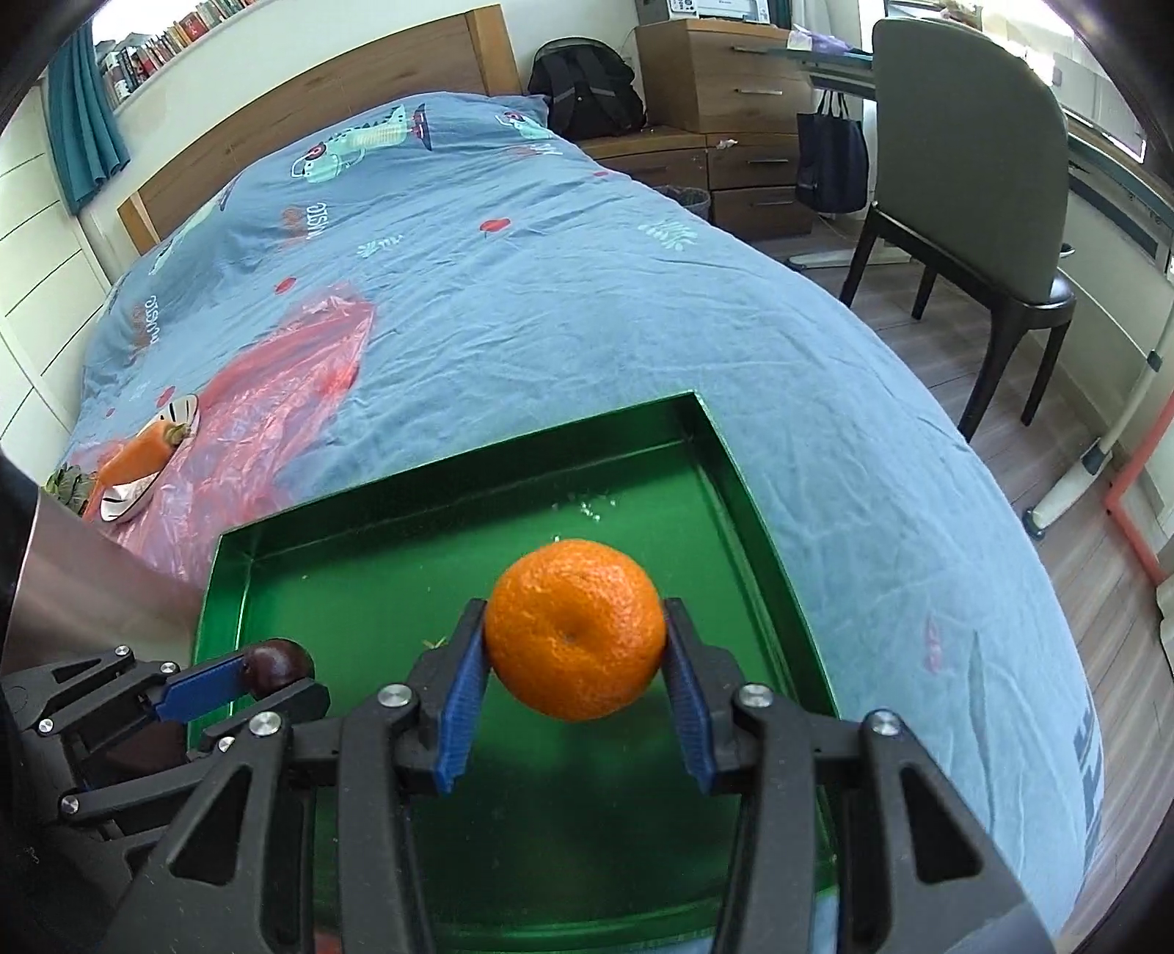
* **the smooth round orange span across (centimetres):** 4.2
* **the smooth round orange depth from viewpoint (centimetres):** 9.4
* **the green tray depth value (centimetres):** 13.3
